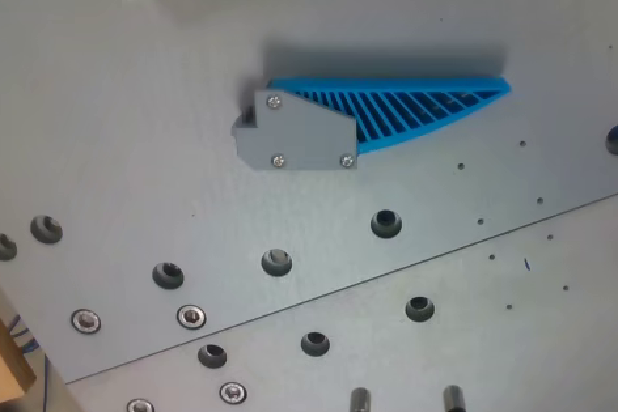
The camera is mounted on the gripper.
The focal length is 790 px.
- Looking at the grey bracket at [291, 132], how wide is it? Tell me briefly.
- About 3.7 cm, judging by the image.
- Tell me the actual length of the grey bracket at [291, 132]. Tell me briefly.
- Estimated 6.1 cm.
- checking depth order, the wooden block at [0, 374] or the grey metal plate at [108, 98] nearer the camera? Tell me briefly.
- The closer one is the grey metal plate.
